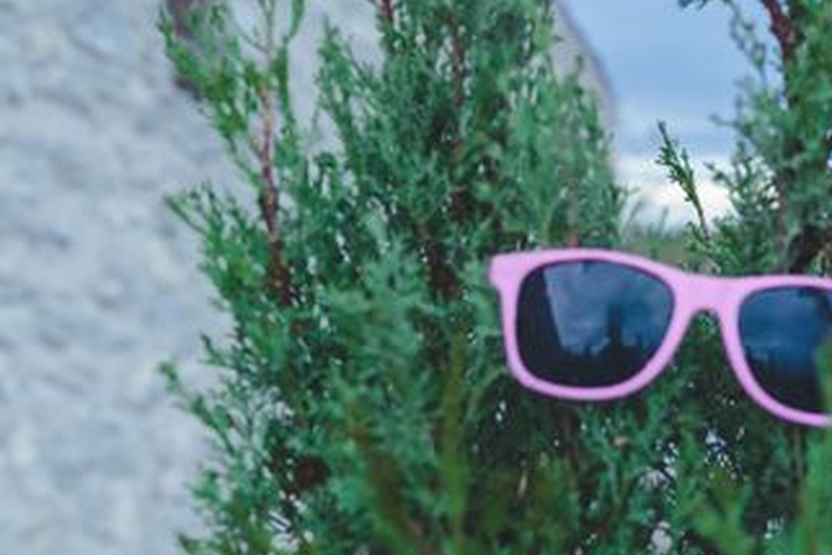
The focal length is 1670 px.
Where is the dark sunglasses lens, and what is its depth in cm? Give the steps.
Location: (590, 323)
Opposite edges: (518, 331), (670, 311)
Span in pixels = sqrt((670 - 518)^2 + (331 - 311)^2) = 153 px
Real span ≈ 5.5 cm
Distance from the camera = focal length * real span / span in pixels = 1670 * 5.5 / 153 = 60.0 cm
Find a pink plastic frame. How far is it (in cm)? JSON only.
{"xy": [680, 321], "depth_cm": 59.3}
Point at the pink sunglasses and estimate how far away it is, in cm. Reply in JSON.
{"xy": [655, 311], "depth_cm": 59.7}
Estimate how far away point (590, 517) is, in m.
0.612
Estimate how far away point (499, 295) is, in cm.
59.9
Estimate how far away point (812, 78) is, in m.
0.595
